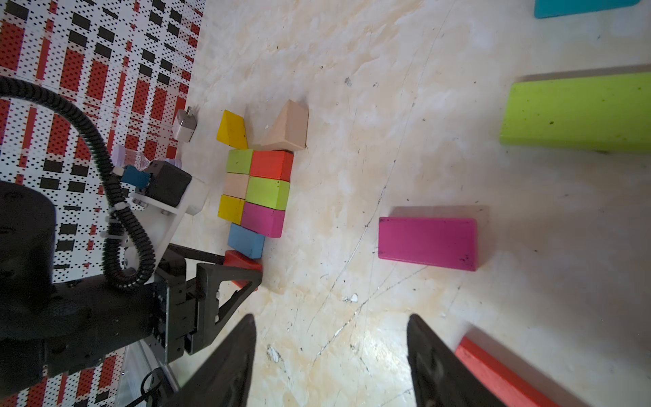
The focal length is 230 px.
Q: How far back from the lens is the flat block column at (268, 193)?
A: 0.256 meters.
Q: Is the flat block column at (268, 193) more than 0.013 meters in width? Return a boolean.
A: true
